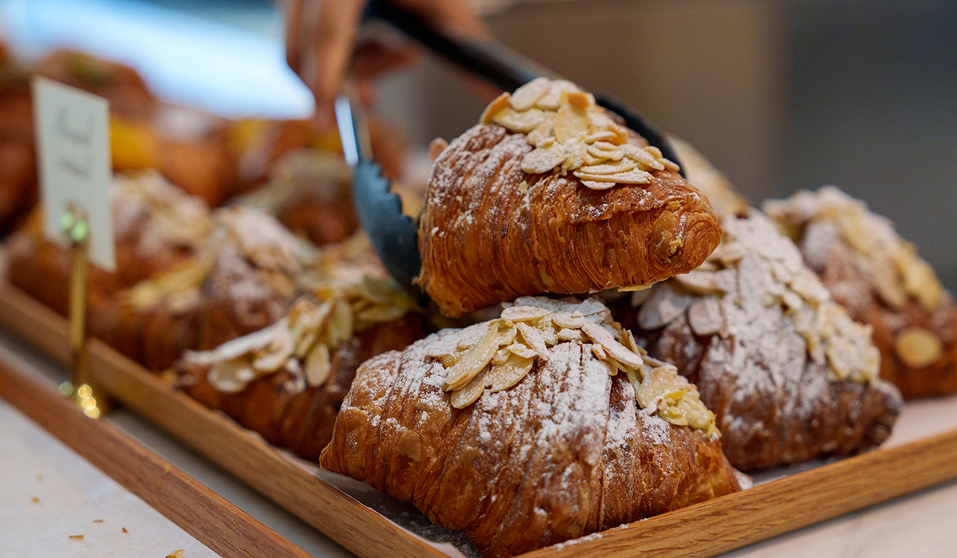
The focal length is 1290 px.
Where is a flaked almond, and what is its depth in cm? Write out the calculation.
Location: (619, 176)
Edges: (575, 175), (651, 177)
Size in the image = √((651 − 575)² + (177 − 175)²) = 76 px
Physical size ≈ 2.7 cm
Depth = focal length × physical size ÷ size in the image = 1290 × 2.7 ÷ 76 = 45.8 cm
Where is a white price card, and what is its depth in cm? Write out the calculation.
Location: (75, 163)
Edges: (59, 84), (94, 262)
Size in the image = √((94 − 59)² + (262 − 84)²) = 181 px
Physical size ≈ 8.8 cm
Depth = focal length × physical size ÷ size in the image = 1290 × 8.8 ÷ 181 = 62.7 cm
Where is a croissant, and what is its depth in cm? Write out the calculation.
Location: (555, 205)
Edges: (423, 214), (704, 199)
Size in the image = √((704 − 423)² + (214 − 199)²) = 281 px
Physical size ≈ 10.3 cm
Depth = focal length × physical size ÷ size in the image = 1290 × 10.3 ÷ 281 = 47.3 cm
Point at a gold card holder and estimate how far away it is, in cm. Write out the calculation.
Location: (78, 313)
Edges: (75, 206), (86, 414)
Size in the image = √((86 − 75)² + (414 − 206)²) = 208 px
Physical size ≈ 10.4 cm
Depth = focal length × physical size ÷ size in the image = 1290 × 10.4 ÷ 208 = 64.5 cm
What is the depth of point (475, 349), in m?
0.467
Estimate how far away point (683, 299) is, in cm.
51.7
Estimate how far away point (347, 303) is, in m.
0.549
